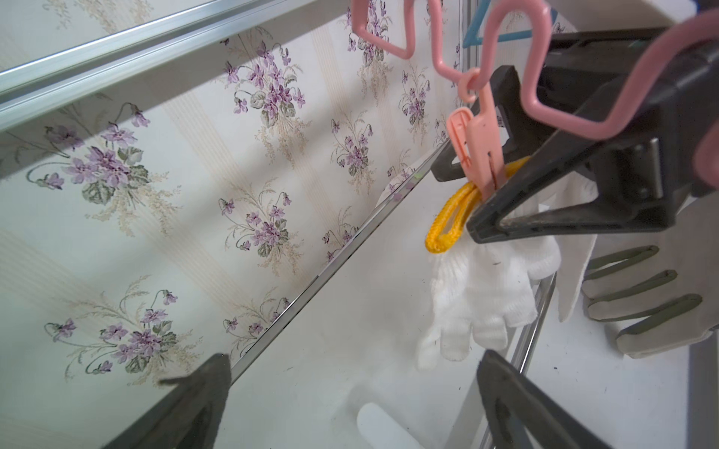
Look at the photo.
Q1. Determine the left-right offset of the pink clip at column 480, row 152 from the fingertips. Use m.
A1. right 0.06

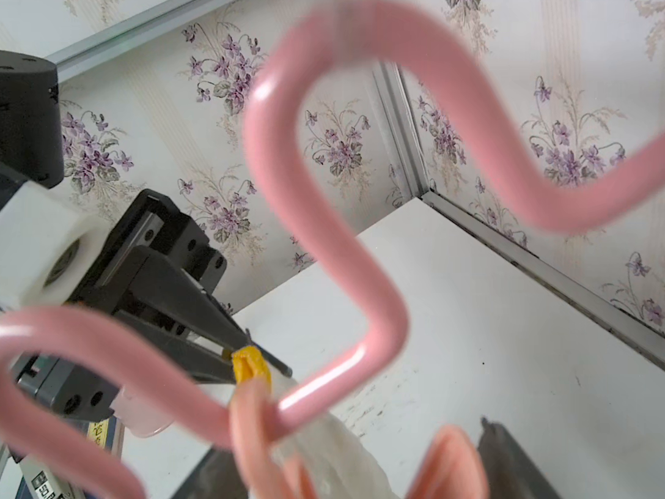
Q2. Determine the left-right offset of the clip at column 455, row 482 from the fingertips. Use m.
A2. right 0.02

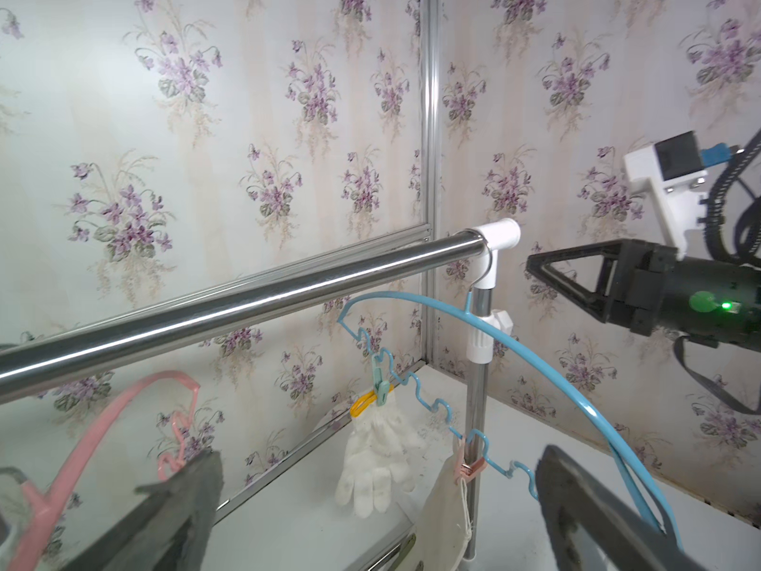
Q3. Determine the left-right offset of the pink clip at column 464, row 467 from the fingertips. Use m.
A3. right 0.10

